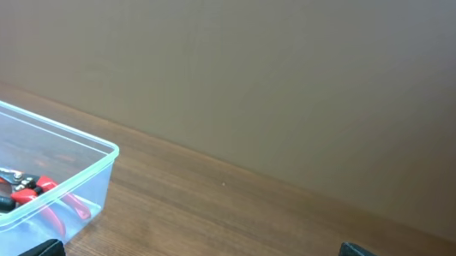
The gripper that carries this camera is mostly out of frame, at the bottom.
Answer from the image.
how far is the red pliers in front of gripper along the direction its pointing
[millimetres] Number only. -> 241
How far apart sideways are the gripper tips and the red pliers, and in what direction? [millimetres] Number only. Use signs: + is right. -> -227
